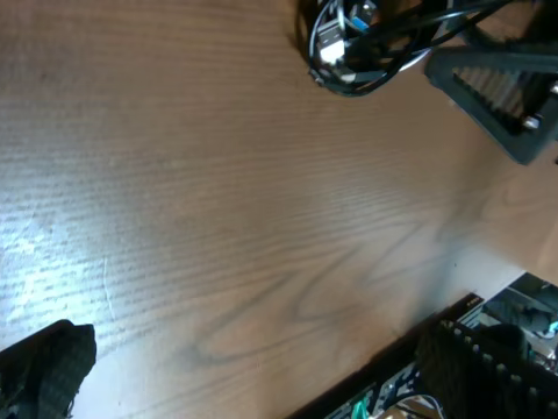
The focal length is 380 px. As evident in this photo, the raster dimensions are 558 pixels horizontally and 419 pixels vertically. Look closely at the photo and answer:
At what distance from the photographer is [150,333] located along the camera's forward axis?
22.9 cm

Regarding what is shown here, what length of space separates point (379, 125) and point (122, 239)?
0.206 metres

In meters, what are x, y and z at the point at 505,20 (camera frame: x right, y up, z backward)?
(0.210, 0.176, -0.359)

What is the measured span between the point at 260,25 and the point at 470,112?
125mm

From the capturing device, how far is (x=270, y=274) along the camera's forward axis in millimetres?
283

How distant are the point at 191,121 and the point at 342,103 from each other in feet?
0.376

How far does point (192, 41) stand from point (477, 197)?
1.442 feet

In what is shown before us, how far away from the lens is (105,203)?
17.8cm

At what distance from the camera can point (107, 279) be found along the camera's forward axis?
0.195m

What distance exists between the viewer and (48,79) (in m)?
0.143

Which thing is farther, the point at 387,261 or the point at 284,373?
the point at 387,261

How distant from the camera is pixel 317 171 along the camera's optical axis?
0.892 feet

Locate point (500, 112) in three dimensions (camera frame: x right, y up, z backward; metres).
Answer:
(0.119, 0.052, -0.209)

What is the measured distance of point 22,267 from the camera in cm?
16.4

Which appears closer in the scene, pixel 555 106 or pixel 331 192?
pixel 555 106

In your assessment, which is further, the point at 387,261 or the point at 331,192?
the point at 387,261

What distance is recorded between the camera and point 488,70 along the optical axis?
0.201 m

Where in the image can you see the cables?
(357, 52)
